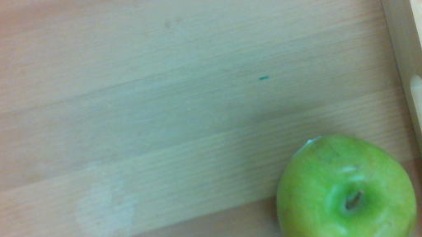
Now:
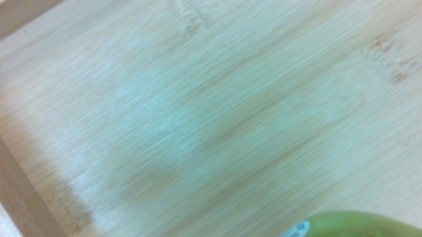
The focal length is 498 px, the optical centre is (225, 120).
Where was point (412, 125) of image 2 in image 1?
out of view
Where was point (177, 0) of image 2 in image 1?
out of view
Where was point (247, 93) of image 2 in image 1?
out of view
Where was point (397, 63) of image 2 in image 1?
out of view
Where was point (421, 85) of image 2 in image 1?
out of view
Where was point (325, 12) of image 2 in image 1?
out of view
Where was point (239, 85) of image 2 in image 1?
out of view
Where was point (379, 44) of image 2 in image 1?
out of view
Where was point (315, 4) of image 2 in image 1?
out of view
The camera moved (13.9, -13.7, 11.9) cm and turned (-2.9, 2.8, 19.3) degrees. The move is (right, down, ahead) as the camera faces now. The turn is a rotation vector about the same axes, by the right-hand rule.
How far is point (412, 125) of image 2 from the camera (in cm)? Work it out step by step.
In image 1: out of view, so can't triangulate
Depth by eye ≈ 18.8 cm
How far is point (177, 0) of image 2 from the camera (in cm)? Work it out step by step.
In image 1: out of view, so can't triangulate
Depth by eye ≈ 18.7 cm
